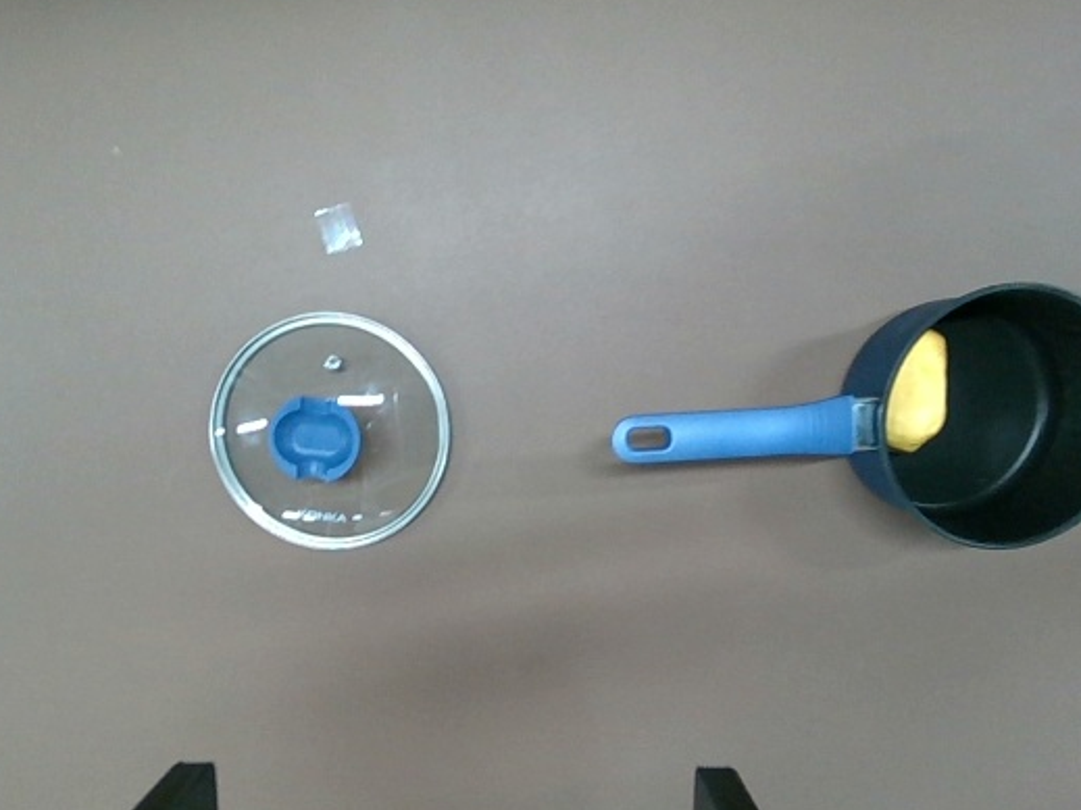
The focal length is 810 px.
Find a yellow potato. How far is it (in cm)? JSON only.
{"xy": [917, 400], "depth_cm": 54.7}
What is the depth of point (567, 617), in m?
0.610
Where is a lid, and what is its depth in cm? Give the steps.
Pixel: (330, 411)
Edge pixels: (211, 431), (448, 431)
Apparent size = 448 − 211 = 237 px
True size ≈ 17.2 cm
Distance = focal length × true size / apparent size = 810 × 17.2 / 237 = 58.8 cm
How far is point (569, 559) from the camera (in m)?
0.603
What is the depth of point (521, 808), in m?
0.632
